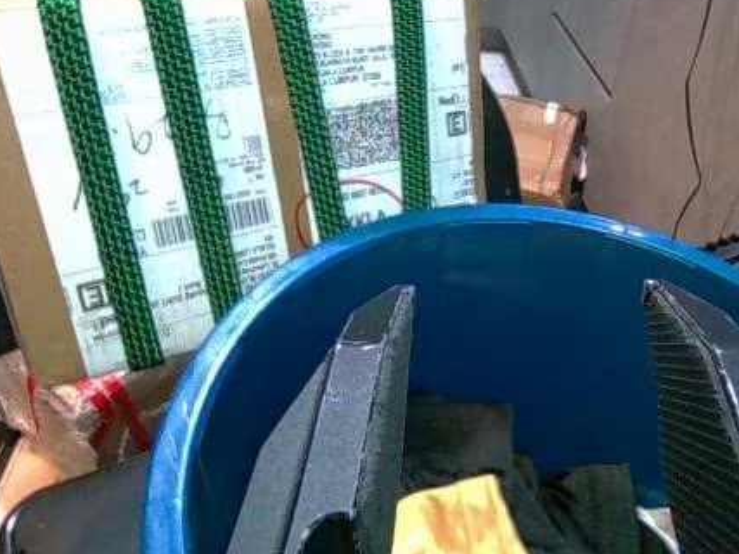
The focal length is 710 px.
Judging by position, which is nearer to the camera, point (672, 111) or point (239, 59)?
point (239, 59)

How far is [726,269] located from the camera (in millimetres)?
343

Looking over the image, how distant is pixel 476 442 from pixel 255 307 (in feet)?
0.396

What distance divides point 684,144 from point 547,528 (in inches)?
31.38

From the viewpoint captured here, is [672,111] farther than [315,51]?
Yes

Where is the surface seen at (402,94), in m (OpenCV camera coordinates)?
(0.017, -0.093, 0.355)

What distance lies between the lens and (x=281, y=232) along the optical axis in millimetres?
346

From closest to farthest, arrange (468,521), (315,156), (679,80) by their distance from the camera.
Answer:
(468,521) → (315,156) → (679,80)

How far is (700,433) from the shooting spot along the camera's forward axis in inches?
3.23

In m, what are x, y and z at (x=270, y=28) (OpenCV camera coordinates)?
(-0.045, -0.114, 0.321)

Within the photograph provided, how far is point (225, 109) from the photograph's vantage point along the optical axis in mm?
321

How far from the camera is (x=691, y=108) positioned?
0.946 metres

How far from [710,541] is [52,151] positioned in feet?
0.941

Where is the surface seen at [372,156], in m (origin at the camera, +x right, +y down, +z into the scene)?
(0.002, -0.061, 0.357)

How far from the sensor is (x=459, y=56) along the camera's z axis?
365 millimetres

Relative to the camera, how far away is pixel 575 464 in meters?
0.426

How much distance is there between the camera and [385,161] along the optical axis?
361mm

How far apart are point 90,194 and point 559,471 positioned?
1.000 feet

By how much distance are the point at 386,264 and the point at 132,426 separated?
559mm

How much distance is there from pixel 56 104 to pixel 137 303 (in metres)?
0.090

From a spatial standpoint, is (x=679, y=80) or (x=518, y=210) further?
(x=679, y=80)

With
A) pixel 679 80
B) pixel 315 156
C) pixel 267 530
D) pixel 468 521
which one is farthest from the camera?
pixel 679 80

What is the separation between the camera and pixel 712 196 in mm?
904
